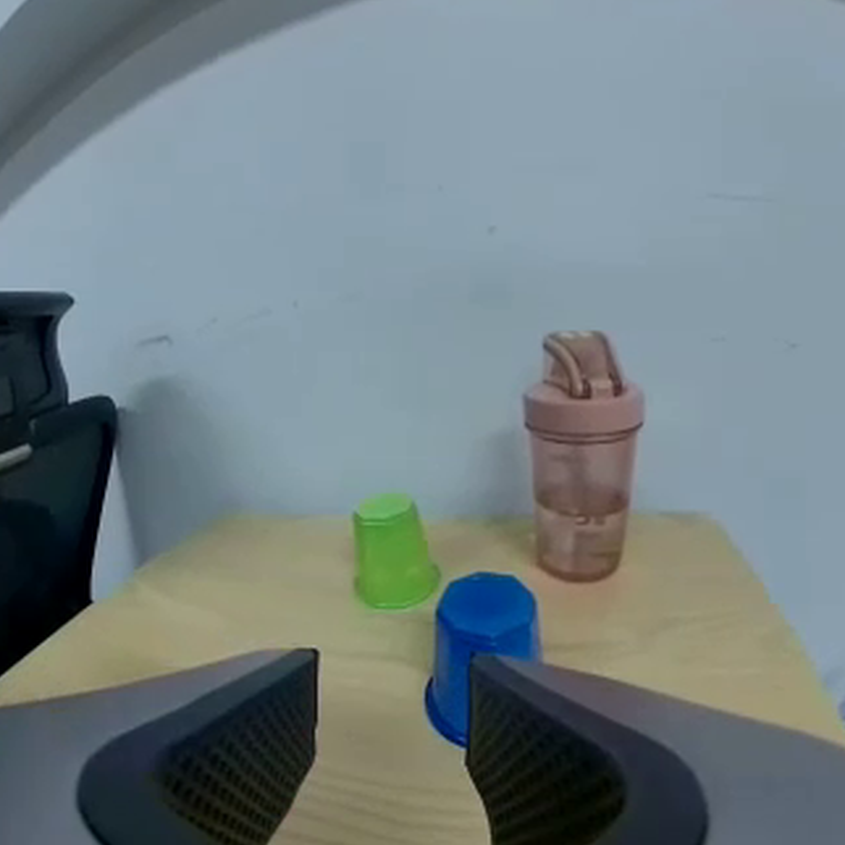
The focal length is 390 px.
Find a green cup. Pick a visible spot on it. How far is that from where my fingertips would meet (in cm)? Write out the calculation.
Where the fingertips would meet: at (363, 652), depth ≈ 10.7 cm
Green cup: at (392, 552), depth ≈ 29.1 cm
Forward = object depth − fingertip depth = 29.1 − 10.7 = 18.4 cm
Right of the fingertips ≈ 1.0 cm
Down from the fingertips ≈ 1.1 cm
Total distance = √(forward² + right² + down²) = √(18.4² + 1.0² + 1.1²) = 18.5 cm
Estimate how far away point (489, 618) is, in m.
0.175
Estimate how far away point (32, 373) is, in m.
0.370
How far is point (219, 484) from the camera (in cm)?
54.0
